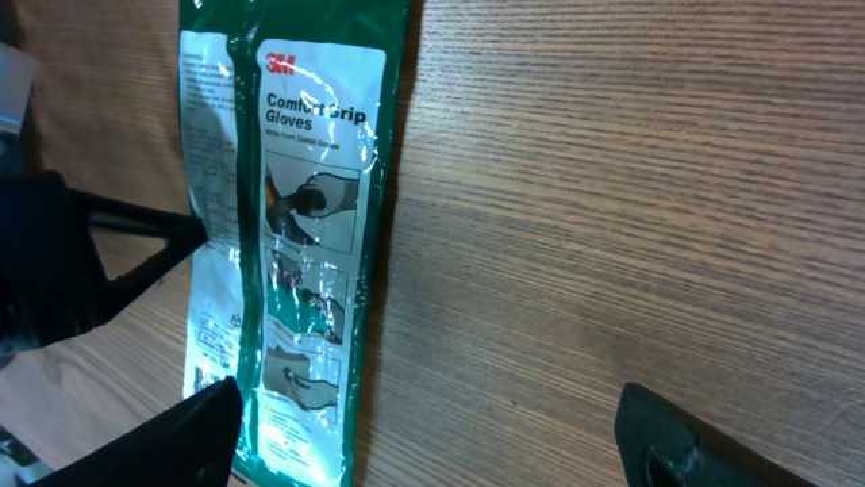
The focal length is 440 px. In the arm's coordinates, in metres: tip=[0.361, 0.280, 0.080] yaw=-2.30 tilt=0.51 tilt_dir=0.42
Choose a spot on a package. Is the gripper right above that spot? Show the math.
Package: pixel (298, 244)
Where the gripper would land: (532, 285)
Error right in the picture: about -0.106 m
Error up in the picture: about 0.008 m
Picture right, in the arm's axes = (cos(yaw), sin(yaw)) = (cos(-2.30), sin(-2.30)) = (-0.666, -0.746)
Picture up, in the arm's axes = (-sin(yaw), cos(yaw)) = (0.746, -0.666)
Move = error right * picture right + error up * picture up = -0.106 * (-0.666, -0.746) + 0.008 * (0.746, -0.666) = (0.077, 0.074) m
Target = tip + move = (0.361, 0.280) + (0.077, 0.074) = (0.438, 0.354) m
Distance to move = sqrt(0.077^2 + 0.074^2) = 0.107 m
Lined up (within 0.02 m)? 0.107 >= 0.02, so no
